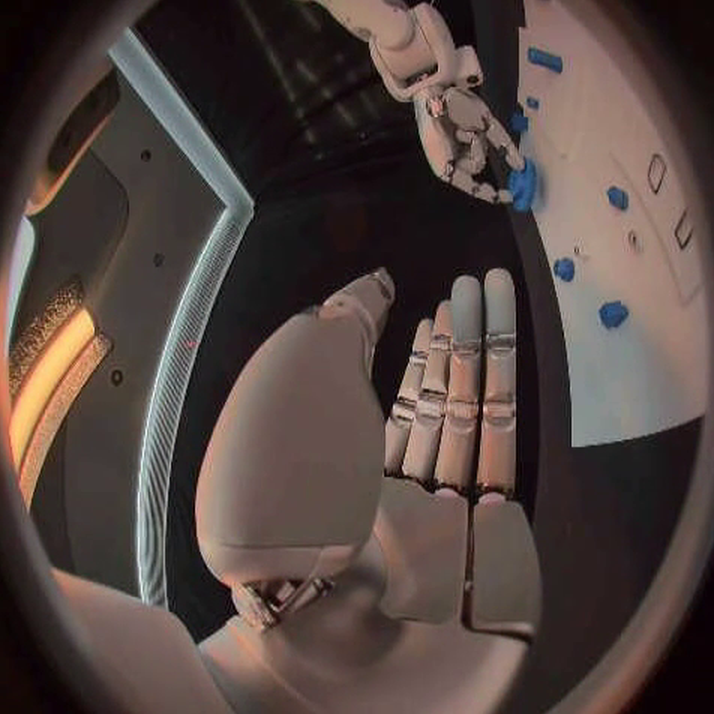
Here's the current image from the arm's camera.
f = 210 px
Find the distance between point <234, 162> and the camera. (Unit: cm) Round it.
110
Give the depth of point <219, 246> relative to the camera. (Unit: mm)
1090
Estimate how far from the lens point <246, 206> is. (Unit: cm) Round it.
122
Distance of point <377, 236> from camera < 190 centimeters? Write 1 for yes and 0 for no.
1
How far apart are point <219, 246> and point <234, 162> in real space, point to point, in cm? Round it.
59
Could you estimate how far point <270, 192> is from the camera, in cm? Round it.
128
